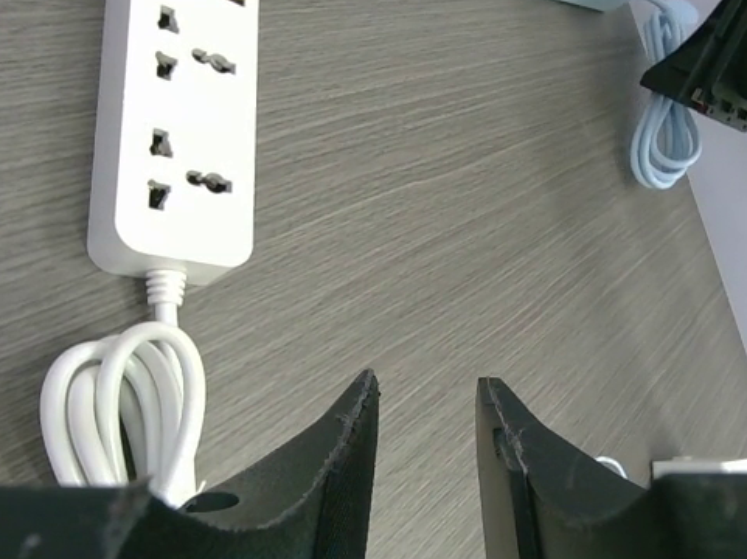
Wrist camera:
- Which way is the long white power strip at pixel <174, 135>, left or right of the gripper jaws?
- left
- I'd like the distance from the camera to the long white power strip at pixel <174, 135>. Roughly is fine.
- 22 cm
